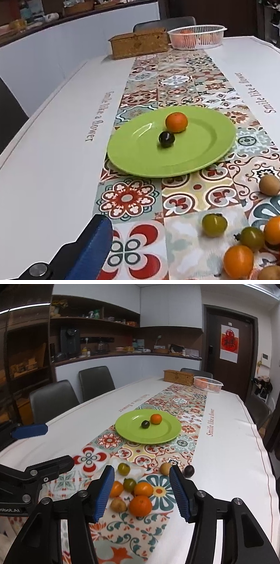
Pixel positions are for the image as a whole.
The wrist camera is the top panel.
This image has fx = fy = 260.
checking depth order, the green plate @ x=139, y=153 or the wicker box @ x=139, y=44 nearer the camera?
The green plate
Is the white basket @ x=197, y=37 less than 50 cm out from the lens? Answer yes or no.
No
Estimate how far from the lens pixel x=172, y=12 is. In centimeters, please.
Around 230.7 cm
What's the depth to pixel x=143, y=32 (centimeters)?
Around 112.8 cm
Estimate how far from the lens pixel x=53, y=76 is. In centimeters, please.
Around 195.7 cm
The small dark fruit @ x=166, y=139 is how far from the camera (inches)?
Around 17.0 in
